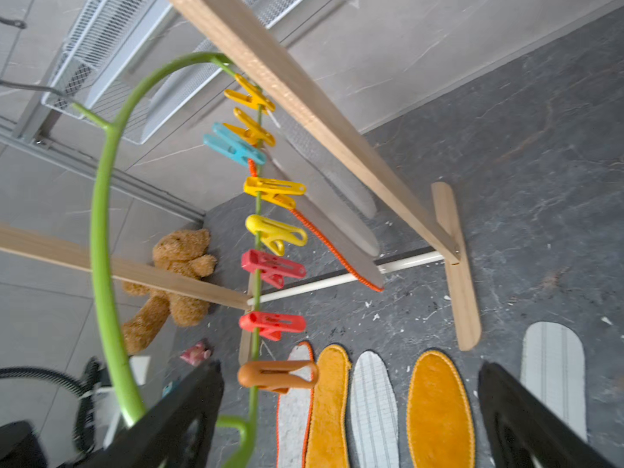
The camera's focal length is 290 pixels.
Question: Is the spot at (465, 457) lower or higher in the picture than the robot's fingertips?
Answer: lower

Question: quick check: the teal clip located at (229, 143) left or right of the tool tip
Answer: left

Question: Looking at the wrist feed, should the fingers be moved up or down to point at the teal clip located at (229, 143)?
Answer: up

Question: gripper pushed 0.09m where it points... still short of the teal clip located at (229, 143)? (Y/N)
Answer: Y

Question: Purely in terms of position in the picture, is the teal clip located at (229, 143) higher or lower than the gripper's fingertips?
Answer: higher

